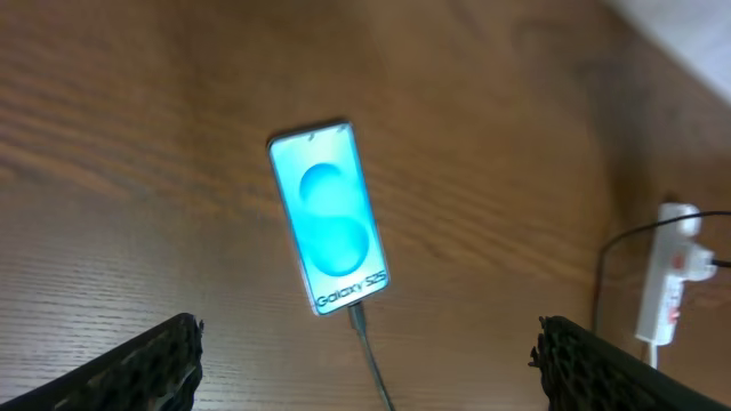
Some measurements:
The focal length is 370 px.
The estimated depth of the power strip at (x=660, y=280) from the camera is 0.527 metres.
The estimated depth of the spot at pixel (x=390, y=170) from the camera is 0.330 metres.
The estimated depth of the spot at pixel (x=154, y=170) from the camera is 0.247 metres.
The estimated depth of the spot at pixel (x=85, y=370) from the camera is 0.065 metres.
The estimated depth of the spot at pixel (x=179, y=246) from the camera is 0.257 metres.
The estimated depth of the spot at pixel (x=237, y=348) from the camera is 0.282 metres.
